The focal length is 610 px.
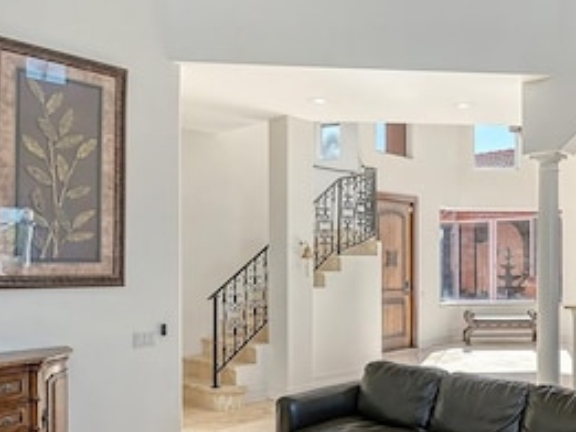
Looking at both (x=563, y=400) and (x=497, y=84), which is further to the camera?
(x=497, y=84)

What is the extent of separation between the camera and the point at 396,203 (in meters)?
9.67

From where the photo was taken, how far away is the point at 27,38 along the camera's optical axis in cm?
454

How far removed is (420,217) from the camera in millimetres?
9901

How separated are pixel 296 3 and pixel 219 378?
3827mm

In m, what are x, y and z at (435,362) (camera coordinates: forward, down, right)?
(8.38, 2.10, 2.11)

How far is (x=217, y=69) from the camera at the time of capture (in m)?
5.26

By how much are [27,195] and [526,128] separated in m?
3.68

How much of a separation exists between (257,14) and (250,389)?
3.78 m

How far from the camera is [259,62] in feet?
16.6

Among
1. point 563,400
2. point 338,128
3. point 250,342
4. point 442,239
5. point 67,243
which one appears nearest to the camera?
point 563,400

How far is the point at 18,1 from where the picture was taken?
4518 mm

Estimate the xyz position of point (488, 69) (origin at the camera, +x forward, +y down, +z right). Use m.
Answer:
(4.83, -1.18, 1.62)

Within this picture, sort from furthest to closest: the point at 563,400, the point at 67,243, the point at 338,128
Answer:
the point at 338,128 → the point at 67,243 → the point at 563,400

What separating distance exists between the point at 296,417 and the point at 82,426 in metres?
1.71

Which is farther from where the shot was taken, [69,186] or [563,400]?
[69,186]

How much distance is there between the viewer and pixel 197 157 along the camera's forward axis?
25.7 feet

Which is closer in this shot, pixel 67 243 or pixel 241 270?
pixel 67 243

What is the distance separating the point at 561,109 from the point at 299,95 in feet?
7.85

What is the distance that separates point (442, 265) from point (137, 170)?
689 centimetres

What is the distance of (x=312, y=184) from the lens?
7089 mm

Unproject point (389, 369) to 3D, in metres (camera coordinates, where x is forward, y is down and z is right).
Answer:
(3.80, 0.98, 0.65)

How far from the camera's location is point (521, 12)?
4814 millimetres
